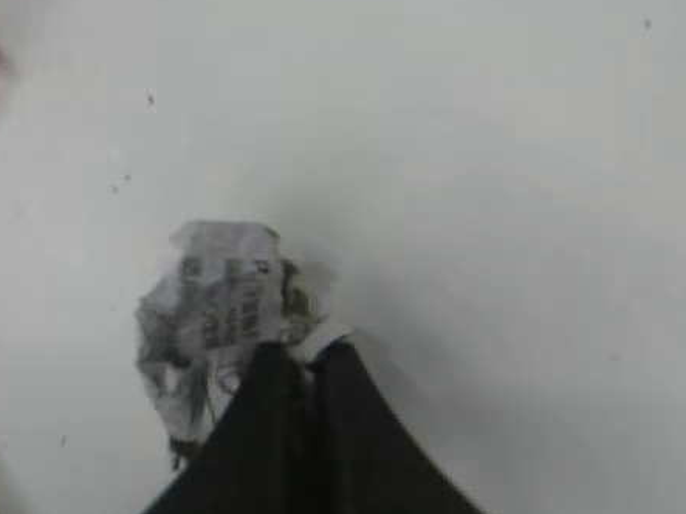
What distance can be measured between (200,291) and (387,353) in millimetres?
36

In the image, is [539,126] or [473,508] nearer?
[473,508]

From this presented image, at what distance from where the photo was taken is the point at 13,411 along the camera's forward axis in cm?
13.3

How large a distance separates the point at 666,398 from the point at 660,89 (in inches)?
2.07

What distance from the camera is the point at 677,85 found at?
0.439 ft

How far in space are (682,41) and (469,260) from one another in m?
0.05

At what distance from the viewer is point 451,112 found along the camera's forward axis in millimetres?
134

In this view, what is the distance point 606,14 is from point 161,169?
8.3 centimetres

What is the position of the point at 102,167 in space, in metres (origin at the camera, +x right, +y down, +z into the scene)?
(-0.043, -0.016, 0.135)

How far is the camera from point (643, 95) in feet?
0.44

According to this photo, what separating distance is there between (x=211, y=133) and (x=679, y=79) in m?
0.08

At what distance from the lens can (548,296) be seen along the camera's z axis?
132 mm

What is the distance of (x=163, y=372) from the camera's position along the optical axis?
0.12 m

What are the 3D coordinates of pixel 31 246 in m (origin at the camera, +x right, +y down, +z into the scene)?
(-0.056, -0.002, 0.134)

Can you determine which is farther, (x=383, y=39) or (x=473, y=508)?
(x=383, y=39)

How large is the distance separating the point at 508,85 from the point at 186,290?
0.07 metres

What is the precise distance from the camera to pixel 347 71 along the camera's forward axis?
0.443 feet

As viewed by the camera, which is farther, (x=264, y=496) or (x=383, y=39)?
(x=383, y=39)

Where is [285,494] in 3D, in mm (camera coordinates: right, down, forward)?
(-6, 26, 85)

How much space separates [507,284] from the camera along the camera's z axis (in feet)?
0.43

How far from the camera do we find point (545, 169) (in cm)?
13.3
